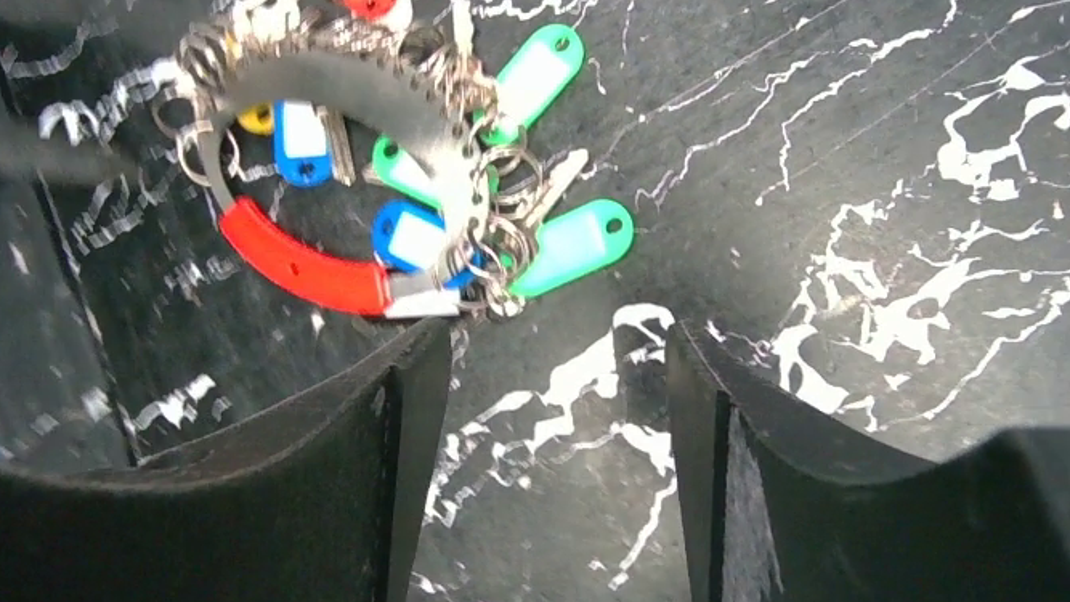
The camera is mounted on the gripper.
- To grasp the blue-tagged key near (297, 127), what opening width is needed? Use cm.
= 2.0
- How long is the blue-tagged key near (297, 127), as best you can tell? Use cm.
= 3.3
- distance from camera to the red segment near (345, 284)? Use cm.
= 24.7
